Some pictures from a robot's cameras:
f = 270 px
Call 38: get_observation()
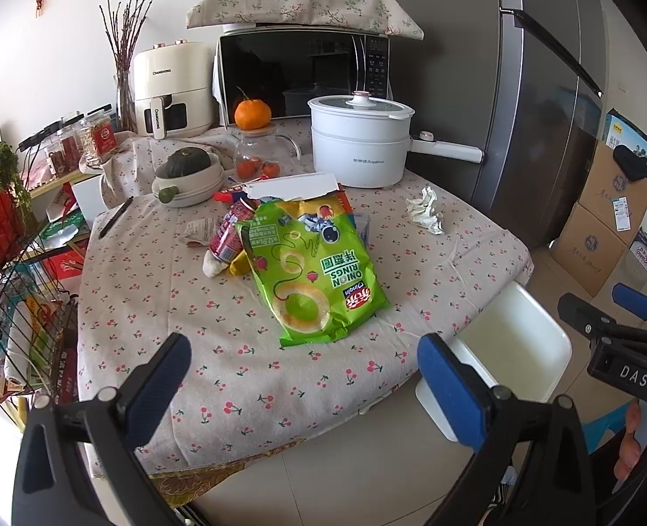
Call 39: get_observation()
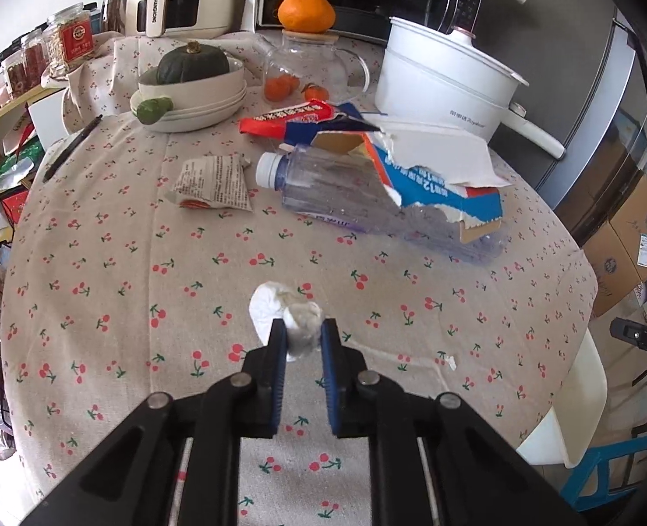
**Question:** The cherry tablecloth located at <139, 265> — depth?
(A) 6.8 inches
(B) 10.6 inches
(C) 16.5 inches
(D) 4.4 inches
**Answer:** (A)

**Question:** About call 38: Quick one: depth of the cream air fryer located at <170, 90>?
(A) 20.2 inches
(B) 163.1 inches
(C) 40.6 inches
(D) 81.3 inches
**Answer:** (A)

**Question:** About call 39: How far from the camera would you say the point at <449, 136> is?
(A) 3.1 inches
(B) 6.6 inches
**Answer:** (B)

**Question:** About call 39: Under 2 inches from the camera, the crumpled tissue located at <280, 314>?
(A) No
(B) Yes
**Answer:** (A)

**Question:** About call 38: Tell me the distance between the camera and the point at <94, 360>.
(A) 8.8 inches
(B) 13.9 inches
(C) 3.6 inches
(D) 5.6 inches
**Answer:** (A)

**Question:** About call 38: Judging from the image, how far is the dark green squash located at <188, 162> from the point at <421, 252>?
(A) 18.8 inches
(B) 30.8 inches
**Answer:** (A)

